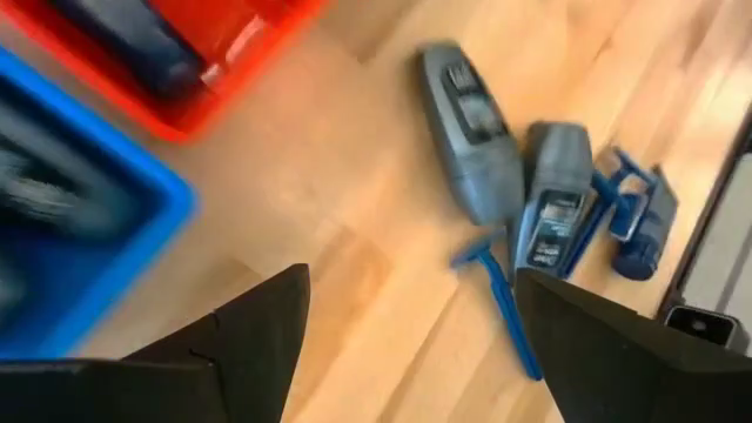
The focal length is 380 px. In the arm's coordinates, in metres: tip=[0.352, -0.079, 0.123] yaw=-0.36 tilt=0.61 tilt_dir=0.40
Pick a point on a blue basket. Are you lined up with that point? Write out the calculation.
Blue basket: at (48, 254)
Spot straight below the gripper: (308, 259)
Error right in the image ≈ -0.109 m
Error up in the image ≈ 0.006 m
Image right, in the arm's axes = (cos(yaw), sin(yaw)) = (cos(-0.36), sin(-0.36)) = (0.936, -0.352)
Image up, in the arm's axes = (-sin(yaw), cos(yaw)) = (0.352, 0.936)
Move = error right × image right + error up × image up = -0.109 × (0.936, -0.352) + 0.006 × (0.352, 0.936) = (-0.100, 0.044) m
Goal = tip + move = (0.352, -0.079) + (-0.100, 0.044) = (0.252, -0.035) m
Length of the move = √((-0.100)² + 0.044²) = 0.109 m
Lined up (within 0.02 m)? 0.109 ≥ 0.02, so no
